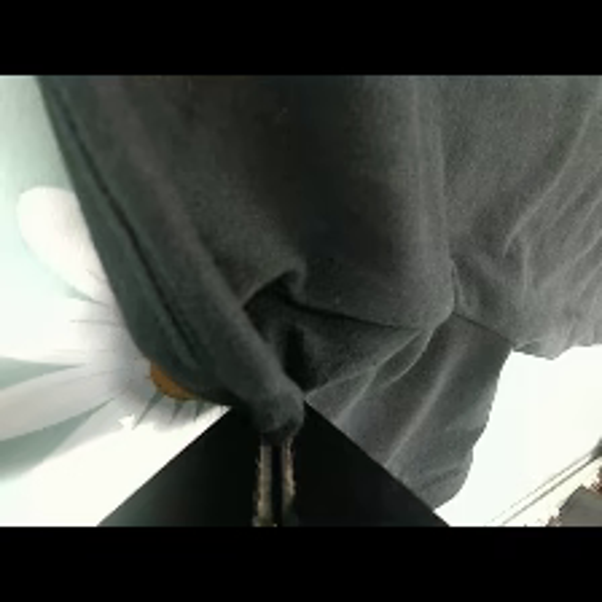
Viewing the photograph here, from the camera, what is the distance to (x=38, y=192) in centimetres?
9.4

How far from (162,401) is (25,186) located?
0.182 ft

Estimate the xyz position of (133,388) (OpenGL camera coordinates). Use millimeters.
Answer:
(-29, -15, -126)

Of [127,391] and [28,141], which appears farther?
[127,391]

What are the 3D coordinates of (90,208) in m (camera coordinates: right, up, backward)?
(-0.030, 0.017, -0.103)

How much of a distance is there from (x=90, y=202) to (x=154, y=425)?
53 mm

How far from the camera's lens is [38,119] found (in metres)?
0.089

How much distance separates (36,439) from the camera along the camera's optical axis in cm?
11.7

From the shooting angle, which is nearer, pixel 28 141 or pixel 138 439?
pixel 28 141

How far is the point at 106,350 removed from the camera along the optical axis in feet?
0.384

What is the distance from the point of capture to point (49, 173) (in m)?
0.093

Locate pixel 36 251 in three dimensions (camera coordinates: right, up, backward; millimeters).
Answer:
(-37, 9, -99)

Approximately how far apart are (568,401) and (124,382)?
0.293 m

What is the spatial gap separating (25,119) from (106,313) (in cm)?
3.6

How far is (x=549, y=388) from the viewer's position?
0.315 m

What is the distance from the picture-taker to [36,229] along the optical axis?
97 mm

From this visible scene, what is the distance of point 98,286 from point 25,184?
0.022 metres

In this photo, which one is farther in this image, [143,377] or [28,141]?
[143,377]

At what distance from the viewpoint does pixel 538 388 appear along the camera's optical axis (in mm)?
304

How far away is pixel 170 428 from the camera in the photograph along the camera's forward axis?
0.453ft
